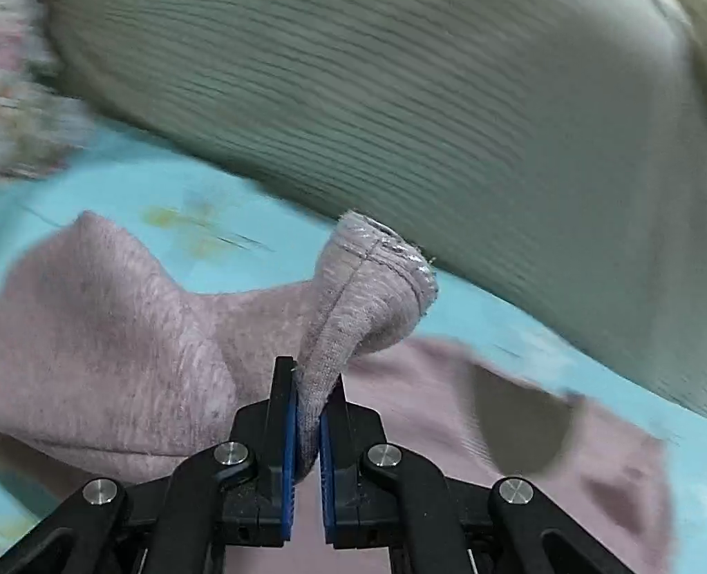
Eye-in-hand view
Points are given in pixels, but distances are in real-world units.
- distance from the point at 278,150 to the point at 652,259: 35.9 cm.
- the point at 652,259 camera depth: 33.7 cm.
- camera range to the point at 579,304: 37.8 cm.
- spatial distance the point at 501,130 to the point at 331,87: 13.0 cm.
